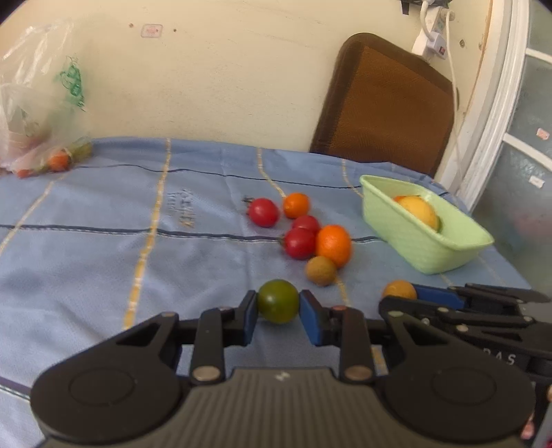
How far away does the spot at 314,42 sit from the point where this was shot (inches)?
approximately 14.0 in

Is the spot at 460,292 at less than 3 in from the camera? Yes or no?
no

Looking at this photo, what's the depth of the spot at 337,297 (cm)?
approximately 19.9 cm

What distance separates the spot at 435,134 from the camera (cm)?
approximately 52.3 cm

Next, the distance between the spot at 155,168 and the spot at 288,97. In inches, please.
approximately 10.3 in

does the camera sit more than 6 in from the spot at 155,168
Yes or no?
yes

